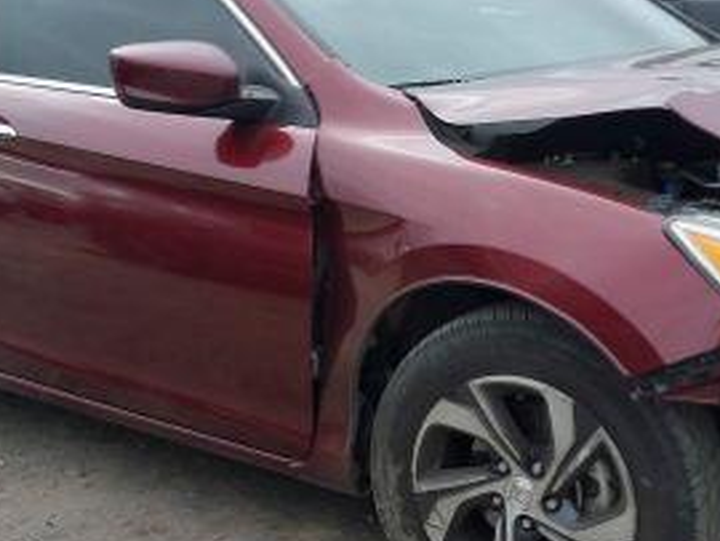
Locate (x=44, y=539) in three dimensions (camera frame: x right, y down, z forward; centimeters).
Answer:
(-81, 70, 369)

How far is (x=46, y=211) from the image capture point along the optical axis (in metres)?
3.69

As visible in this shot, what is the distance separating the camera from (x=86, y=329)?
370 cm

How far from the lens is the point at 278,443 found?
334cm

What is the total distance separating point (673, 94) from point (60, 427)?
244 cm

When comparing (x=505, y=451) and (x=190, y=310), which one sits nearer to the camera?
(x=505, y=451)

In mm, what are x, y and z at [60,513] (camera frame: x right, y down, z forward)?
(-804, 653, 3848)

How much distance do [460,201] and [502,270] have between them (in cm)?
19

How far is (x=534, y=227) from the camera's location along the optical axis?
9.07 ft

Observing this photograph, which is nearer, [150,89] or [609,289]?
[609,289]

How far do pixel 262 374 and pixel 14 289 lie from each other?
919mm

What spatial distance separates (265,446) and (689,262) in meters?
1.23

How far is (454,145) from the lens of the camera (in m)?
2.99

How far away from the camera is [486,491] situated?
293cm

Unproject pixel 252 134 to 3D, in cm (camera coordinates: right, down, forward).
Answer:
(-24, -31, 324)

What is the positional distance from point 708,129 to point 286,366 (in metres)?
1.11

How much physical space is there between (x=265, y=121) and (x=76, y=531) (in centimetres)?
125

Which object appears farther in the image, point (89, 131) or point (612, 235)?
point (89, 131)

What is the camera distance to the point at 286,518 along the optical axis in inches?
147

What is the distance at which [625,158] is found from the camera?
116 inches

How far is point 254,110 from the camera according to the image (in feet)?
10.5
